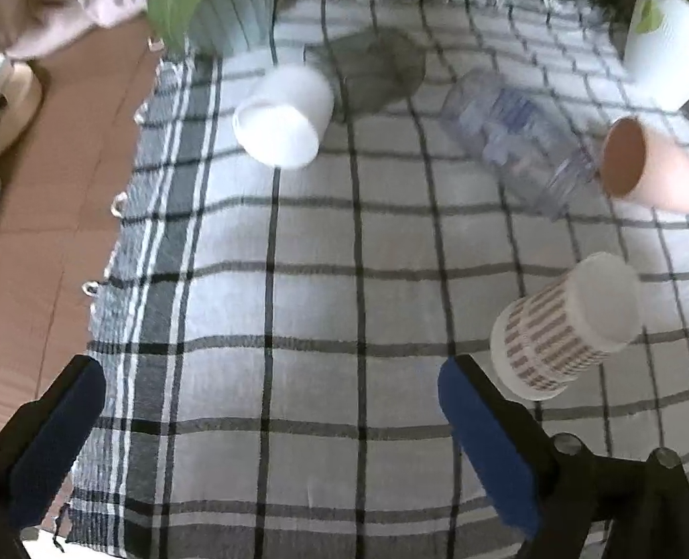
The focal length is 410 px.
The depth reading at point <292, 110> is 27.0 cm.
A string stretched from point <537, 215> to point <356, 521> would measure 26.3 cm.
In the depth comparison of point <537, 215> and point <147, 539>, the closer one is point <147, 539>.
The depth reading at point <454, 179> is 32.3 cm.
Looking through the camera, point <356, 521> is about 22.1 cm away.
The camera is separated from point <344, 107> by 35.1 cm.
